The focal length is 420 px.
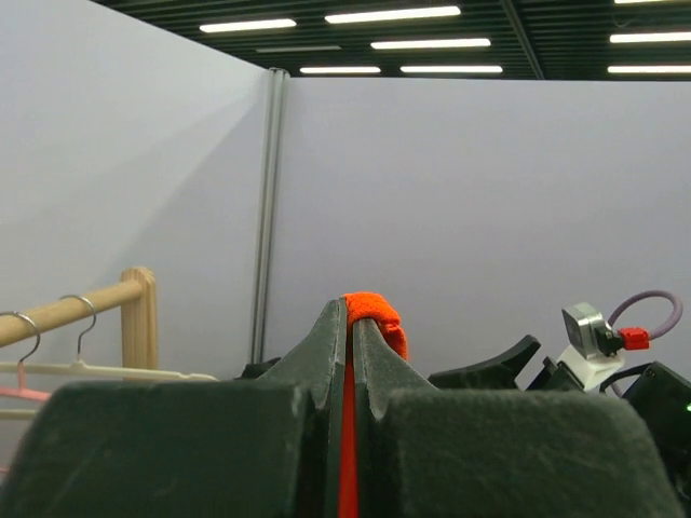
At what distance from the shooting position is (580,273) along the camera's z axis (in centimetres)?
72.2

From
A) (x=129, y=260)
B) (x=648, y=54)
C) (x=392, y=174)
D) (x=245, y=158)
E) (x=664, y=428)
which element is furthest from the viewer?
(x=648, y=54)

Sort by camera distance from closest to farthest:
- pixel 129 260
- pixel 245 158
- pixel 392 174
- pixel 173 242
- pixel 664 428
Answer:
pixel 664 428 → pixel 129 260 → pixel 173 242 → pixel 392 174 → pixel 245 158

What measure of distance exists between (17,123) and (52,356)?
0.336 meters

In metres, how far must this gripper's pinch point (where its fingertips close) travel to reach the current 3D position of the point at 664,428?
0.372

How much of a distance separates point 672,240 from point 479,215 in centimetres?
30.2

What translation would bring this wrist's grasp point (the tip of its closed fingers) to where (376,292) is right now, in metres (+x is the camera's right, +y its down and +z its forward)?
(0.051, 0.045, 0.739)

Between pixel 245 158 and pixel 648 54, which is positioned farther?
pixel 648 54

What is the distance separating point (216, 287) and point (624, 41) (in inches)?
118.33

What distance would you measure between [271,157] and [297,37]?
246.9 centimetres

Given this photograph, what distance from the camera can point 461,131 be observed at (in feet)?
2.557

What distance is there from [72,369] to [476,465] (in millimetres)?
564

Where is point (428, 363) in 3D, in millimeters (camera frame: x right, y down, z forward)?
(154, 203, 855)

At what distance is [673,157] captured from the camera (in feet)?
2.137

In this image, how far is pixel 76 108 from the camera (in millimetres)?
600

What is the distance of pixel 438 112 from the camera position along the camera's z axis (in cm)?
79.3

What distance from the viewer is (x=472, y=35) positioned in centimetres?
272.1

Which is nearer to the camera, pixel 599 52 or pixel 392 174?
pixel 392 174

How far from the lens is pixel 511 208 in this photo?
75.8 centimetres

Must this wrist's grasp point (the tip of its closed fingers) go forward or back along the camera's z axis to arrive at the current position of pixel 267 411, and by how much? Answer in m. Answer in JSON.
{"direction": "back", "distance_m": 0.117}

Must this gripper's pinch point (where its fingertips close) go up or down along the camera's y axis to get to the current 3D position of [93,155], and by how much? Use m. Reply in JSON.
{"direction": "up", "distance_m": 0.180}

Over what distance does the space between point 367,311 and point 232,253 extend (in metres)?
0.838

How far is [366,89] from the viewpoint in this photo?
84.8 centimetres

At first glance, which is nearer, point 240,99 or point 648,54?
point 240,99

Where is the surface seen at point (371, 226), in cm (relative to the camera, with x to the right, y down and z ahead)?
(4.1, -7.6, 87.6)

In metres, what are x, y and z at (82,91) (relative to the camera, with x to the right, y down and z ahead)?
(-0.390, -0.249, 0.603)

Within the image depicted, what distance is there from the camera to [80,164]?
61.7 cm
